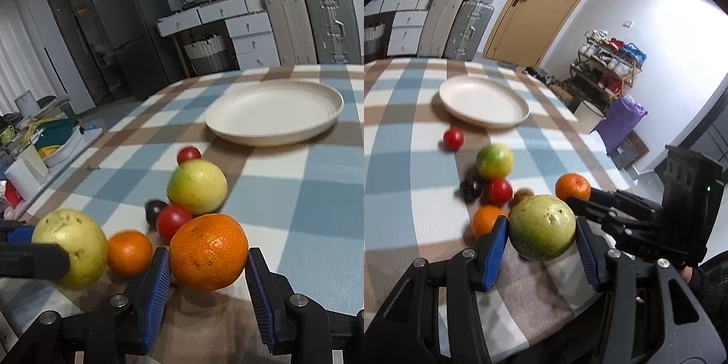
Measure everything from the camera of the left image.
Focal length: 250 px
i need the depth for pixel 316,292
[A] 12.9 cm
[B] 25.8 cm
=> A
Pixel 359,69 from the orange at 208,252, distance?
[A] 56.5 cm
[B] 100.4 cm
[C] 178.5 cm
=> A
Compute the depth of the orange at 208,252 in camera coordinates.
[A] 10.3 cm
[B] 4.3 cm
[C] 2.8 cm
[D] 6.6 cm
=> A
Is it more than 60 cm from the camera to the empty plate at 276,111?
[A] Yes
[B] No
=> B
depth from camera for pixel 20,179
[A] 31.4 cm
[B] 66.9 cm
=> B
For this image, determine the depth of pixel 359,69.
[A] 6.5 cm
[B] 11.9 cm
[C] 21.8 cm
[D] 39.9 cm
=> D
Which is further off, pixel 338,47 or pixel 342,200?
[A] pixel 342,200
[B] pixel 338,47
=> B
How far from the camera would you say pixel 255,110 is?
[A] 16.5 cm
[B] 76.2 cm
[C] 163.8 cm
[D] 35.4 cm
=> D
